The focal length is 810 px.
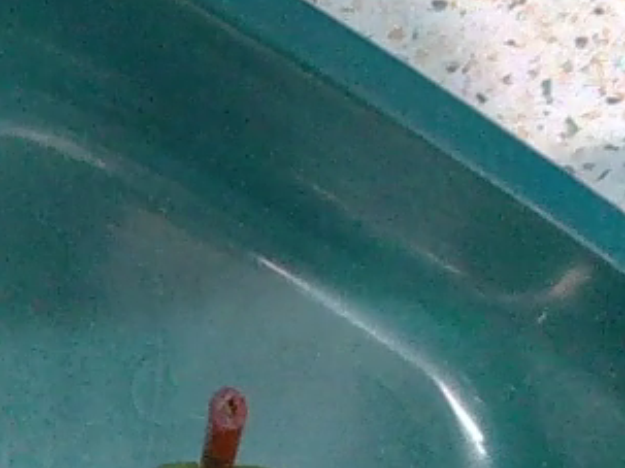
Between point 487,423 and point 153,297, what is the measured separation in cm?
6.3

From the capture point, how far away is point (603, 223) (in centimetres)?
8.5

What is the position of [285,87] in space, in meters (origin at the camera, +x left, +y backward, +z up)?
(0.003, -0.080, 0.014)

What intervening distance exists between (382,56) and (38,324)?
7.6 cm

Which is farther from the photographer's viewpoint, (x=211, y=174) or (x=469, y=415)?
(x=469, y=415)

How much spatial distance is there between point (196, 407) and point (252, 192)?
38 mm

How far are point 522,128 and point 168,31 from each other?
0.317 feet

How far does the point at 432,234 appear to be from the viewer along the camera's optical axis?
10.5 centimetres

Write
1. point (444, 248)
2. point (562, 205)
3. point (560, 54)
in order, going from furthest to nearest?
point (560, 54) → point (444, 248) → point (562, 205)

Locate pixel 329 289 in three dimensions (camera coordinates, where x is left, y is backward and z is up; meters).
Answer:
(-0.002, -0.138, -0.009)

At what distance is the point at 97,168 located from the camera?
0.407 ft

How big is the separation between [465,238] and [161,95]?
0.133 feet

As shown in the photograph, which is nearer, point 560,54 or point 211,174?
point 211,174

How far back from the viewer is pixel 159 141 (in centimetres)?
11.7

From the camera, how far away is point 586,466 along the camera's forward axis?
13.4 centimetres

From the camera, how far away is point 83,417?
0.418 ft

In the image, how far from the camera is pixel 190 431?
13.4 centimetres

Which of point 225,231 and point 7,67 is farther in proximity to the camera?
point 225,231

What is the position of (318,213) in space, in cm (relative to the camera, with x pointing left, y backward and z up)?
(-0.1, -11.8, 0.3)

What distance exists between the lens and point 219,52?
0.078 m

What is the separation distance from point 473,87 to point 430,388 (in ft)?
0.183

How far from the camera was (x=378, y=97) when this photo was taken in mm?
76

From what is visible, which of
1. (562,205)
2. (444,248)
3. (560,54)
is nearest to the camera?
(562,205)
